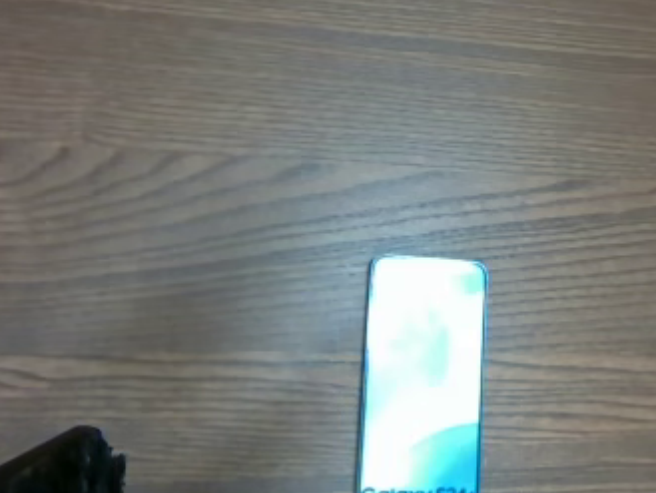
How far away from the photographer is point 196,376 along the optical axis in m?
0.398

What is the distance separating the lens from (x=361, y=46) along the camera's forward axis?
43.5 cm

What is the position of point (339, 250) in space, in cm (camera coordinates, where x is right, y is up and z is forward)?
(0.9, -0.2, 41.4)

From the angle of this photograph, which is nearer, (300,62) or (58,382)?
(58,382)

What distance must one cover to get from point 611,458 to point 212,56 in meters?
0.370

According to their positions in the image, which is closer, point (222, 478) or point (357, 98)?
point (222, 478)

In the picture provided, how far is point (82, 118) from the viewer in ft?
1.358

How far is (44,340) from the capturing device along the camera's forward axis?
39.5 centimetres

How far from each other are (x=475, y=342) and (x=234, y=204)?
17.4 centimetres

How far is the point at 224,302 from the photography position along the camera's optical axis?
15.93 inches

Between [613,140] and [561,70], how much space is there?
0.063 m

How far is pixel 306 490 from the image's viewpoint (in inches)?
15.50

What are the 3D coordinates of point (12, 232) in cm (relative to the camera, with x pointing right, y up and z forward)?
(-17.8, 0.8, 40.2)

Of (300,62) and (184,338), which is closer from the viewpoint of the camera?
(184,338)

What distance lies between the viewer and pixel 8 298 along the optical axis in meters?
0.397

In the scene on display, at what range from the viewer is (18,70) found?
41.5cm

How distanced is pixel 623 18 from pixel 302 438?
1.229 feet

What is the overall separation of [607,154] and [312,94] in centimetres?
21.1

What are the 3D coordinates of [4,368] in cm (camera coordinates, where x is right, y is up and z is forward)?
(-17.7, -6.7, 39.2)

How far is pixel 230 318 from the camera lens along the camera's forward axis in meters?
0.404

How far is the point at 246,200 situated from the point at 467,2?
20.9 cm
